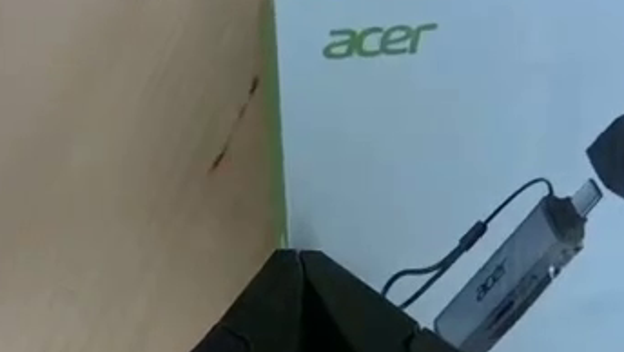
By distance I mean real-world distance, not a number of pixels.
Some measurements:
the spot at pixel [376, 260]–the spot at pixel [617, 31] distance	5.8cm.
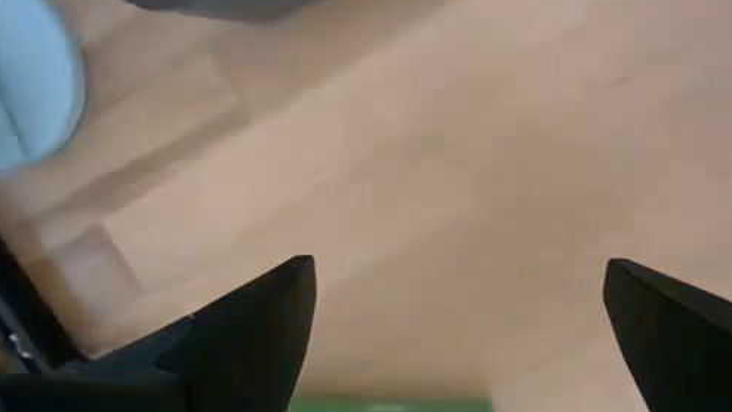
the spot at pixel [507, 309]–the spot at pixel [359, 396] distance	9.6cm.
